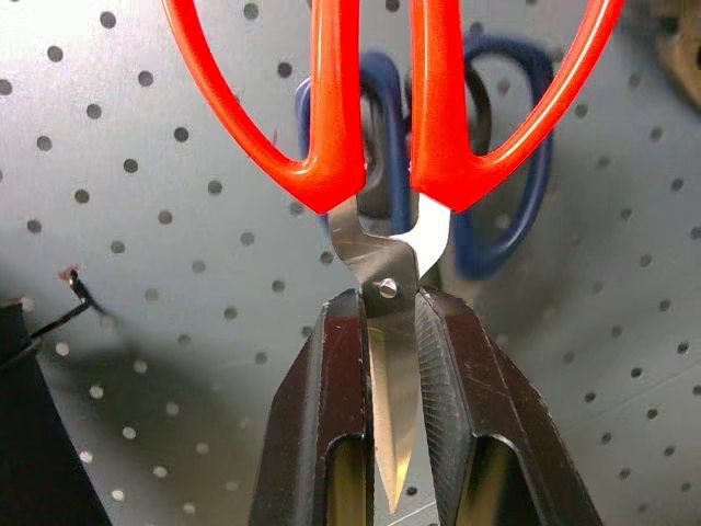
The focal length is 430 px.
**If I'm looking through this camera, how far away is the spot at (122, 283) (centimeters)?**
About 19.6cm.

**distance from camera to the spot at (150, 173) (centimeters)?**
About 18.5cm.

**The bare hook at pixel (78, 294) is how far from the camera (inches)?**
About 7.7in.

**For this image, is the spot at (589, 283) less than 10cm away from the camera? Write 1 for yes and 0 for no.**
0

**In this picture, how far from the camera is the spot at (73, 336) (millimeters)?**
About 201mm.

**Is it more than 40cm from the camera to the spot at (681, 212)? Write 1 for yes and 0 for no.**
0

